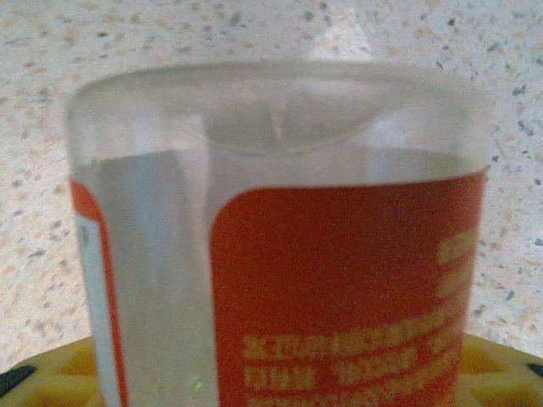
The surface at [477, 266] and the surface at [11, 255] sit about 144 millimetres from each other.
As the crow flies, the surface at [378, 28] to the surface at [398, 161] is 37 millimetres.
The surface at [211, 128] and the surface at [506, 385] sit about 84 millimetres from each other.
